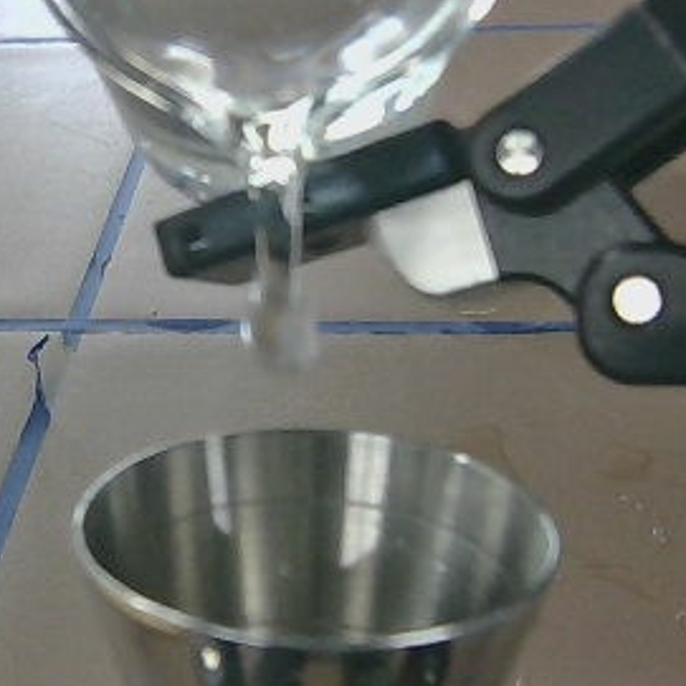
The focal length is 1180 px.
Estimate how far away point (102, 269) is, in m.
0.620
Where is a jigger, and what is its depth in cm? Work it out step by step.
Position in the image: (254, 664)
Endpoints: (120, 664), (510, 664)
Size in pixels = 510 − 120 = 390 px
Real size ≈ 5.6 cm
Distance = focal length × real size / size in pixels = 1180 × 5.6 / 390 = 16.9 cm
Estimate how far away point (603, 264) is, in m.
0.126
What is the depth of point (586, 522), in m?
0.437
